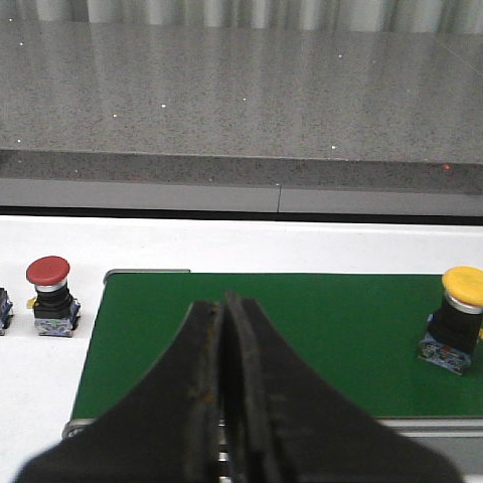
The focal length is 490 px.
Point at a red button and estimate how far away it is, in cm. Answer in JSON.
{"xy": [46, 271], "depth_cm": 44.9}
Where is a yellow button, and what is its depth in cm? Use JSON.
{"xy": [472, 286], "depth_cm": 35.5}
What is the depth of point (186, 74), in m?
0.838
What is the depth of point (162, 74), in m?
0.831
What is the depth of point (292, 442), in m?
0.062
